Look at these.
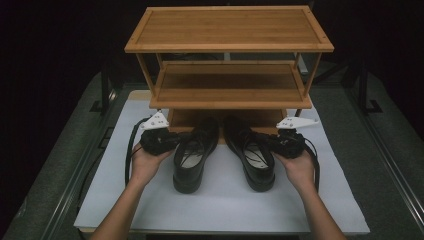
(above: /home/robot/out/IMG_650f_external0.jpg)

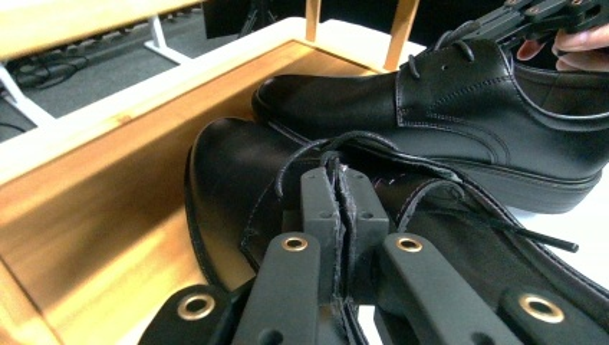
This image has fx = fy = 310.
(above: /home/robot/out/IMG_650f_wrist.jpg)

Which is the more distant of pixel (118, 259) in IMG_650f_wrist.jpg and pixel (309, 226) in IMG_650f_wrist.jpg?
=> Pixel (118, 259) in IMG_650f_wrist.jpg is further away.
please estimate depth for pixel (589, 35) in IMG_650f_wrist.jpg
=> It's roughly 20.3 cm from the lens.
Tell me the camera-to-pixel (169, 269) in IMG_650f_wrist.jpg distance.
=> About 22.5 cm.
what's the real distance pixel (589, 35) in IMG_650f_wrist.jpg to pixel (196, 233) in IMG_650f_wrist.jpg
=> Best guess: 29.0 cm.
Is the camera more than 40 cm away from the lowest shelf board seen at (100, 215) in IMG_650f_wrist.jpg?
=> no
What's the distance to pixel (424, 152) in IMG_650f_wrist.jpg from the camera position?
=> About 22.7 cm.
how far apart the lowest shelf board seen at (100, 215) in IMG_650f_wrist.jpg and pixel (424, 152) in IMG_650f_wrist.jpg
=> It comes to 25.9 cm.
